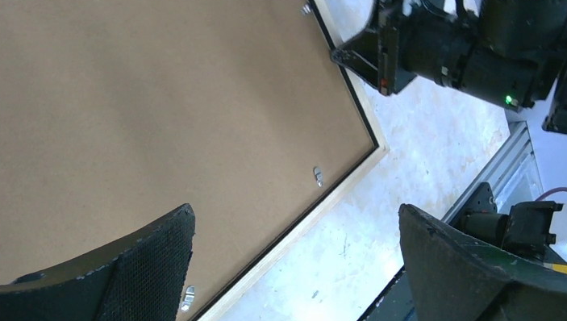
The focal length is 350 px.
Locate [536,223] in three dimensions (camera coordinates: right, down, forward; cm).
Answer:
(34.7, 8.5, 45.7)

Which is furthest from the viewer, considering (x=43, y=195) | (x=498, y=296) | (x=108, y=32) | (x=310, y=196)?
(x=310, y=196)

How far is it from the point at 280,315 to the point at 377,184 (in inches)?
8.25

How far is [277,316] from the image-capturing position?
1.224 feet

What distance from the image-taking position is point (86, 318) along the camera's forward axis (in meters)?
0.073

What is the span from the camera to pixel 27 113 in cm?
25.7

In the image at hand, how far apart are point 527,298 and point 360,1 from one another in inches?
17.95

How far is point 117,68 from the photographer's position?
0.952 ft

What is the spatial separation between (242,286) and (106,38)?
0.824 feet

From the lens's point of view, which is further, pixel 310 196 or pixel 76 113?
pixel 310 196

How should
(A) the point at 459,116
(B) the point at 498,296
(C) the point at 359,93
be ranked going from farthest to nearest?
(A) the point at 459,116 > (C) the point at 359,93 > (B) the point at 498,296

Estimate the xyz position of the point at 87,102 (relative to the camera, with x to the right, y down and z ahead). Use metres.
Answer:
(-0.153, -0.045, 0.278)

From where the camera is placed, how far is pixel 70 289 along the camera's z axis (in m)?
0.069

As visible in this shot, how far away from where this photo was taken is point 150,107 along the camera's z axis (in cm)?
30.2

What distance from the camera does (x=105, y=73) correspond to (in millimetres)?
285

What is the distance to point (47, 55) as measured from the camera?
265 millimetres

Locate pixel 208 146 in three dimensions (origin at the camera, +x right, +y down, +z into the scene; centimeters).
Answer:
(-6.9, -1.3, 32.8)

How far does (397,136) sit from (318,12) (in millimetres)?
200

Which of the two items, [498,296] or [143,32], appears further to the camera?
[143,32]

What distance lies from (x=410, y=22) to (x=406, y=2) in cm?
1.7

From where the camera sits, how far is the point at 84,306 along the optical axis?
7.3cm

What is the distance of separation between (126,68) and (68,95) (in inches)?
1.93

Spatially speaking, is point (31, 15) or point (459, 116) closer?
point (31, 15)
